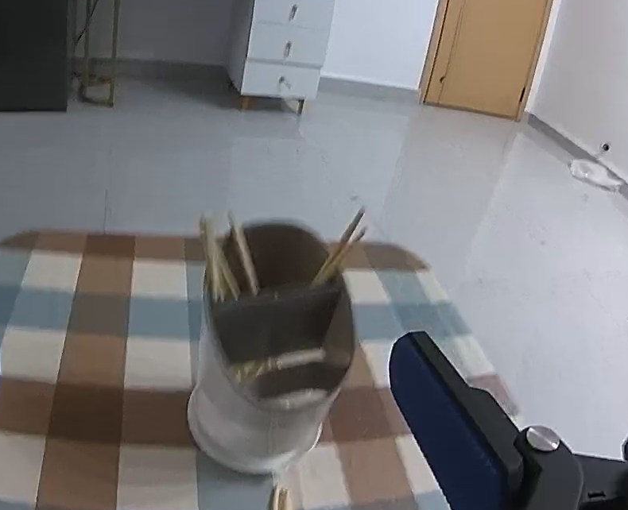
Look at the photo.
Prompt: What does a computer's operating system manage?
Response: Its hardware and software resources

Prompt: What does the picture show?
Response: It shows a robot gripper's view of a container of thin sticks on a checked surface, with furniture and a door in the background.

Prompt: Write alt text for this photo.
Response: A divided holder with thin wooden sticks stands on a checked surface in a room with a pale, shiny floor.

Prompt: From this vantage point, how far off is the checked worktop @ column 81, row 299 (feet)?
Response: Approx. 1.6 feet

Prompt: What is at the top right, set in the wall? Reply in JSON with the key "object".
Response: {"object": "wooden door"}

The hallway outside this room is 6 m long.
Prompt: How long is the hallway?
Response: 6 m

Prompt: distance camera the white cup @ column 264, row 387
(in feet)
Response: Approx. 1.1 feet

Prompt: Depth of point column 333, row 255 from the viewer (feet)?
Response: Approx. 1.2 feet

